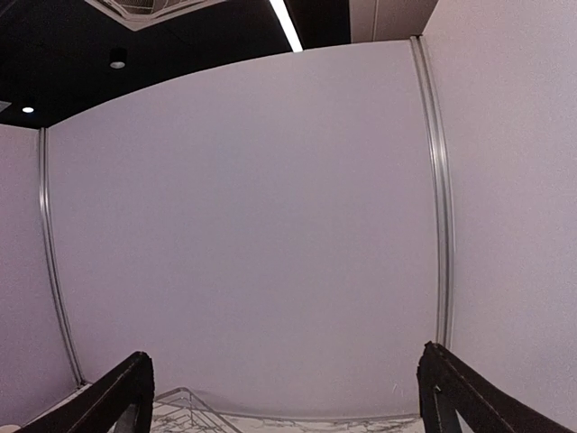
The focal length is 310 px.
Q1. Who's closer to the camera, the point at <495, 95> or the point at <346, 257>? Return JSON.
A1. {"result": "point at <495, 95>"}

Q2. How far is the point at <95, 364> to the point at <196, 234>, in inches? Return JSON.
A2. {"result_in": 26.5}

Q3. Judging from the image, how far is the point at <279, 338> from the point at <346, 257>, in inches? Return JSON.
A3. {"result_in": 10.3}

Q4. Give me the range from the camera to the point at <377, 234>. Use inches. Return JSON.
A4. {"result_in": 26.1}

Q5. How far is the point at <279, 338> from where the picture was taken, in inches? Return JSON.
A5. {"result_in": 28.5}

